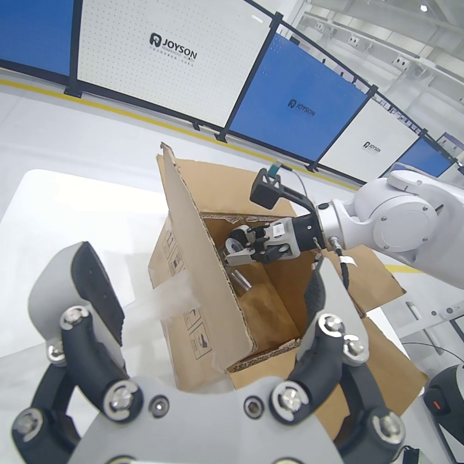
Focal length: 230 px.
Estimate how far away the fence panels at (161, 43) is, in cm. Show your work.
Real span ≈ 142.5 cm
Opposite edges: (81, 20), (251, 70)
Span in pixels = √((251 - 81)² + (70 - 20)²) = 177 px
Depth = focal length · real span / span in pixels = 230 · 142.5 / 177 = 185.2 cm
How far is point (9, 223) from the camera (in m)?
0.39
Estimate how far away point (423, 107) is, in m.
3.44
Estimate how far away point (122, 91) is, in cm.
194.5
